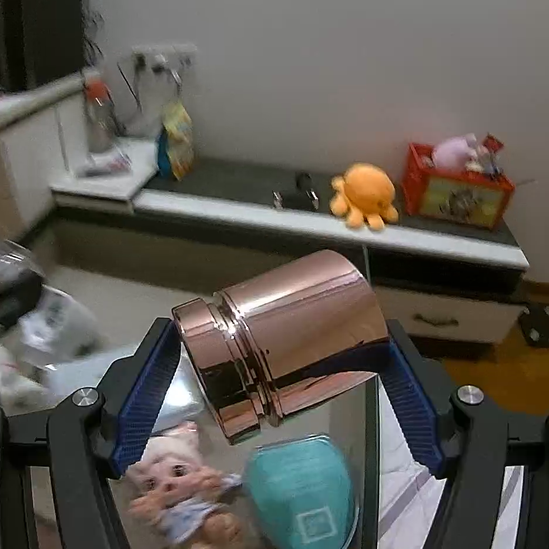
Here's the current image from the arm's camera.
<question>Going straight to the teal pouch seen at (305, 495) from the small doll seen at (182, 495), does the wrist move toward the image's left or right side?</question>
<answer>right</answer>
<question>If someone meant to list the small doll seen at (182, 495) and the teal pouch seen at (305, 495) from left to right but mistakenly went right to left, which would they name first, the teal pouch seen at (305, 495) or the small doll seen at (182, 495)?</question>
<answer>the teal pouch</answer>
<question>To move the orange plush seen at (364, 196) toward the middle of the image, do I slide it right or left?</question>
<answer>left</answer>
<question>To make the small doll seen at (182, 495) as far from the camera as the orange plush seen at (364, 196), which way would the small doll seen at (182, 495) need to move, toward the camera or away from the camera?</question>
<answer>away from the camera</answer>
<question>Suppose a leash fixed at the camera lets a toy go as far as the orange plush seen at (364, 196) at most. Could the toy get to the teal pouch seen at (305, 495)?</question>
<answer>yes</answer>
